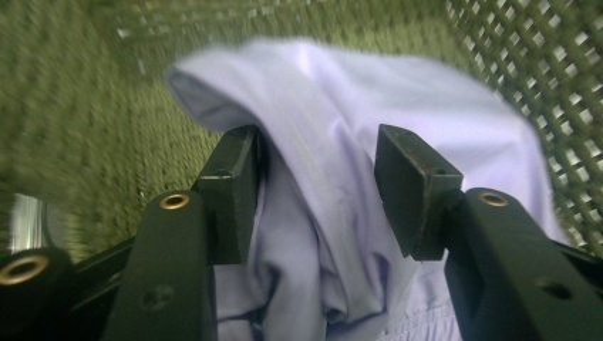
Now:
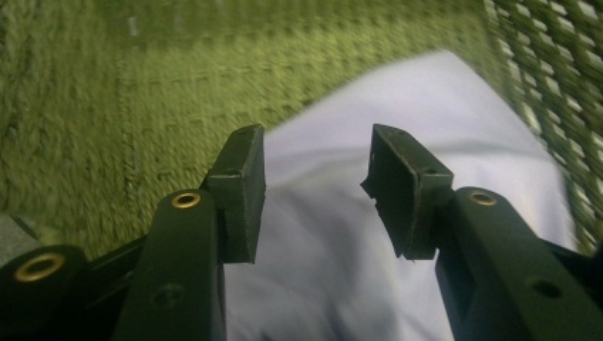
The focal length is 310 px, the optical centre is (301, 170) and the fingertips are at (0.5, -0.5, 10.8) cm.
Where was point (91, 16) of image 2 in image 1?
[106, 60]
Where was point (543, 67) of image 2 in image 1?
[503, 56]
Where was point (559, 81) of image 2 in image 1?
[516, 66]
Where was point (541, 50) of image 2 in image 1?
[496, 41]
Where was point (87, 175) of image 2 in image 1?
[102, 180]
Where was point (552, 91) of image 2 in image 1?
[512, 74]
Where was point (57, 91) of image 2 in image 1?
[77, 115]
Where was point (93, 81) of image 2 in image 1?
[107, 109]
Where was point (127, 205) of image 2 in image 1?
[139, 210]
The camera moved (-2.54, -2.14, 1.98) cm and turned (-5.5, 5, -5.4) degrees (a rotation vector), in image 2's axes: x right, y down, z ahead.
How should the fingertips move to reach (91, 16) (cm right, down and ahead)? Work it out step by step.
Same point in image 1: (106, 60)
Lens distortion: small
Without the rotation = (106, 60) rotated by (5.5, -5, 5.4) degrees = (70, -5)
Parallax in x = 70 - 91 = -21 px
Pixels from centre = 70 - 301 = -231 px
Depth = (focal length × move right - pixels from centre × move ahead) / parallax = (310 × (-2.54) - (-231) × 1.98) / (-21) = (-787.4 - (-457.38)) / (-21) = -330.02 / (-21) = 15.7 cm
Right of the camera ≈ -10.8 cm
Down from the camera ≈ -7.9 cm
Offset = (right, down, depth) - fingertips = (-10.8, -7.9, 15.7) - (0.5, -0.5, 10.8) = (-11.3, -7.4, 4.9) cm
Between the fingers? no
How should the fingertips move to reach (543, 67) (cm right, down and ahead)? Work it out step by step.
Same point in image 1: (503, 56)
Lens distortion: small
Without the rotation = (503, 56) rotated by (5.5, -5, 5.4) degrees = (484, 46)
Parallax in x = 484 - 543 = -59 px
Pixels from centre = 484 - 301 = 183 px
Depth = (focal length × move right - pixels from centre × move ahead) / parallax = (310 × (-2.54) - 183 × 1.98) / (-59) = (-787.4 - 362.34) / (-59) = -1149.74 / (-59) = 19.5 cm
Right of the camera ≈ 15.4 cm
Down from the camera ≈ -6.6 cm
Offset = (right, down, depth) - fingertips = (15.4, -6.6, 19.5) - (0.5, -0.5, 10.8) = (14.9, -6.1, 8.7) cm
Between the fingers? no
